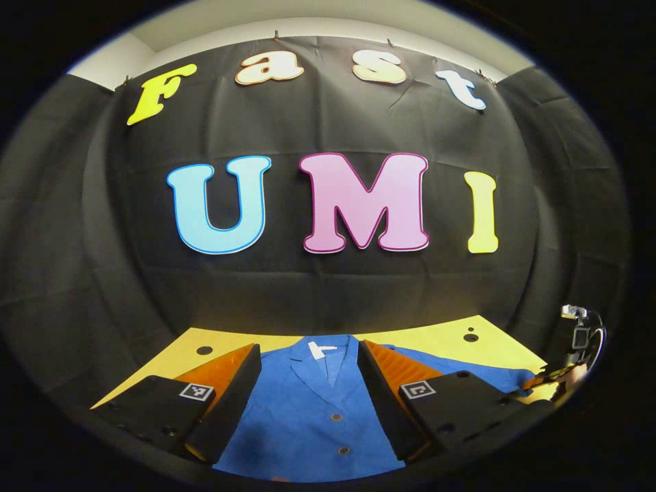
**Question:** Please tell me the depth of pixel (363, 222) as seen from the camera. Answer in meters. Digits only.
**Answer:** 0.592

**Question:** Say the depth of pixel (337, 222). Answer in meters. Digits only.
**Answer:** 0.601

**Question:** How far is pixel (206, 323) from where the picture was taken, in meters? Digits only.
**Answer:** 0.677

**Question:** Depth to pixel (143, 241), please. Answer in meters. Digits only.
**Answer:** 0.602

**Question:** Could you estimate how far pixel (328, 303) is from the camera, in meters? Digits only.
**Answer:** 0.653

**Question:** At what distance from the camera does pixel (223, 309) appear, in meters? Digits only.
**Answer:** 0.664

